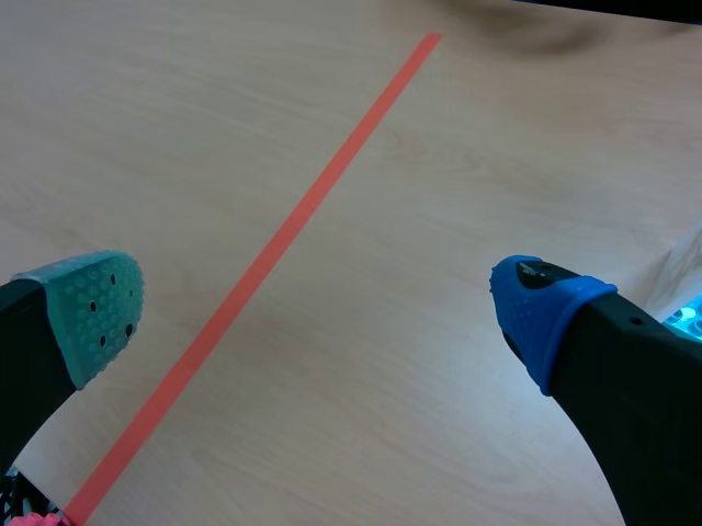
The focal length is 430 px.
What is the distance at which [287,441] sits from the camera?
0.311 meters

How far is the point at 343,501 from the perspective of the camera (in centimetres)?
28.6

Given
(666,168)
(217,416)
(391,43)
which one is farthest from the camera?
(391,43)

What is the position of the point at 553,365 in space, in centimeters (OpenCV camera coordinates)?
(4.2, 2.3, 9.2)

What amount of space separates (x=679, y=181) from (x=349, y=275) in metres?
0.303

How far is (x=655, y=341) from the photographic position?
6.6 centimetres

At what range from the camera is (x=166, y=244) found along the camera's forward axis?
421 millimetres

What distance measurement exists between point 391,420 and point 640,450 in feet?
0.834

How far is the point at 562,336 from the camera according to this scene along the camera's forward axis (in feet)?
0.289

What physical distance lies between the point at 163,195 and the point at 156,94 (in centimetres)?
18.5

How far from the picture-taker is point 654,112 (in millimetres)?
417

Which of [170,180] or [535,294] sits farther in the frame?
[170,180]

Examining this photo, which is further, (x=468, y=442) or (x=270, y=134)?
(x=270, y=134)

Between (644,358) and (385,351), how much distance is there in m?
0.274

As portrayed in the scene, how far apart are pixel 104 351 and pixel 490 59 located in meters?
0.512

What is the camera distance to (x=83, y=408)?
13.59 inches

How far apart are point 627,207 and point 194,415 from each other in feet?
1.308

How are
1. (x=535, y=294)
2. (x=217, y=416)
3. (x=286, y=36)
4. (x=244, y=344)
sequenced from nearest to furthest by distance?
1. (x=535, y=294)
2. (x=217, y=416)
3. (x=244, y=344)
4. (x=286, y=36)

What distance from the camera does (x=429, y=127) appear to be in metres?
0.450

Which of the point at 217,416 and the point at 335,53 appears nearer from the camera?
the point at 217,416

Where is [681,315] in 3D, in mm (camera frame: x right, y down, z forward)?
(223, 37, 292)

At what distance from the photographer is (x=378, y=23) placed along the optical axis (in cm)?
56.0

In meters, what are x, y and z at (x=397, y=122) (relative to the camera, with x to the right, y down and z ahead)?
(0.043, -0.149, 0.461)
